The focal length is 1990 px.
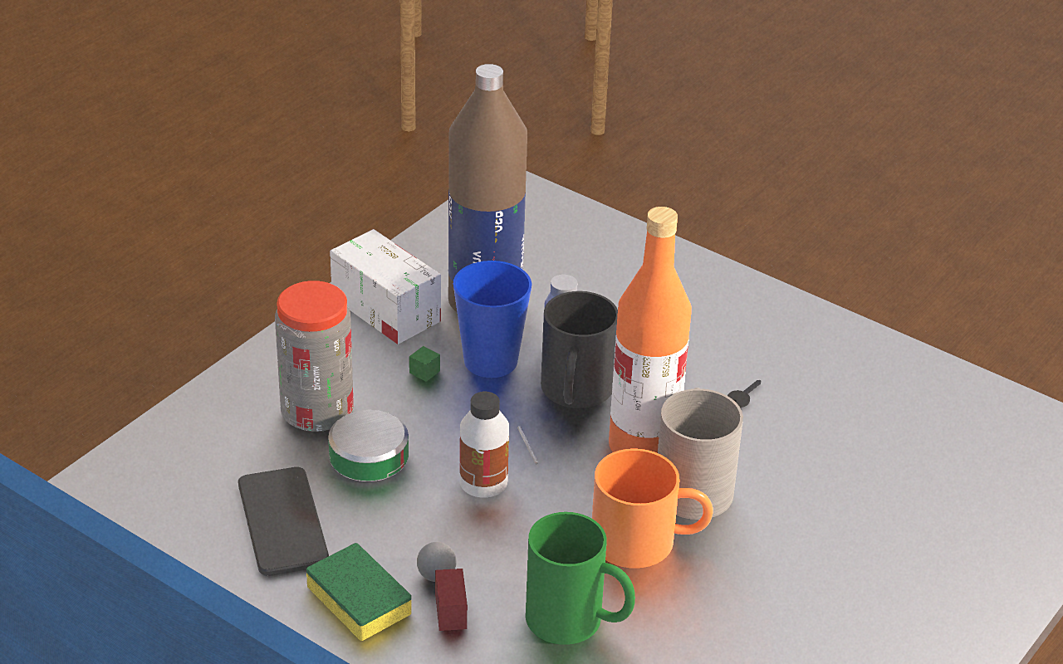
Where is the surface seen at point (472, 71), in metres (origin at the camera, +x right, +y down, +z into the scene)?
(-0.123, -0.546, 4.183)

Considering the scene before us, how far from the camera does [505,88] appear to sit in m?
4.13

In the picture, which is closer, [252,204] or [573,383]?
[573,383]

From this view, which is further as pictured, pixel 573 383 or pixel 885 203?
pixel 885 203

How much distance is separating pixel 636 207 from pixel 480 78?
5.396 feet

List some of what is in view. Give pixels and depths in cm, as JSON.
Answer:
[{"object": "ball", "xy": [435, 559], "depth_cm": 197.3}]

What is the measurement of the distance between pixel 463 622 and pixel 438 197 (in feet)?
6.39

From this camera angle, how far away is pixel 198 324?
3.47 m

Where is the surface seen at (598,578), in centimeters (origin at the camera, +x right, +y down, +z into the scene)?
(6.4, 23.6, 190.3)

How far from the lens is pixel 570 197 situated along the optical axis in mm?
2549

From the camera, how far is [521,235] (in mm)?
2299

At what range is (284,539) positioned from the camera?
79.87 inches

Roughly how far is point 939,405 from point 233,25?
8.065ft

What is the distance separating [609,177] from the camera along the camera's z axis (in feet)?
12.73

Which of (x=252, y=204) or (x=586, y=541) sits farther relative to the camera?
(x=252, y=204)

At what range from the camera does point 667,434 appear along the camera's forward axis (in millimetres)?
2037

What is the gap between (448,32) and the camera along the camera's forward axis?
169.68 inches

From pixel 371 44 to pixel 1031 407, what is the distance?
2320 mm
